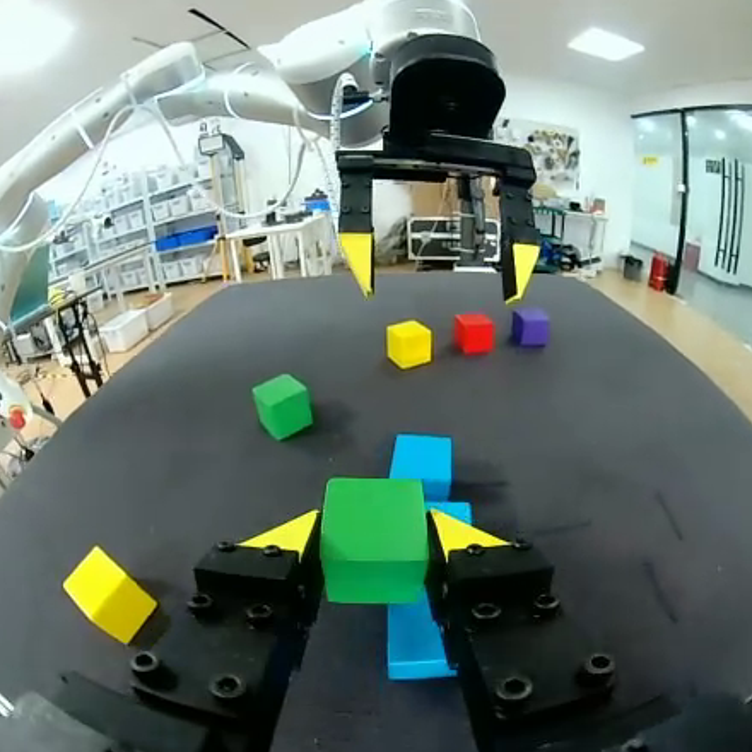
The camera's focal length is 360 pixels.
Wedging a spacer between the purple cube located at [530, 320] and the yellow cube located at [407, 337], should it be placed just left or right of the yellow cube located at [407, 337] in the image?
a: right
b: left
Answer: a
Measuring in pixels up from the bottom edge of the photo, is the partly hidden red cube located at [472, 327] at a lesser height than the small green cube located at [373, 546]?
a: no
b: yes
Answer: a
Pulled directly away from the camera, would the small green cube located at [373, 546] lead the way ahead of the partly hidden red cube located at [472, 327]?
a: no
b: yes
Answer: a
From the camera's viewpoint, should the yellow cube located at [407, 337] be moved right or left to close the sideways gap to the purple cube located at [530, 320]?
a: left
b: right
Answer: b
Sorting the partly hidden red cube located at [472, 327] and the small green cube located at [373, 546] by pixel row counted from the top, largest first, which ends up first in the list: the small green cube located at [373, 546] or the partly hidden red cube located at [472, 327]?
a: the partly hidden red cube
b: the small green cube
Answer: b
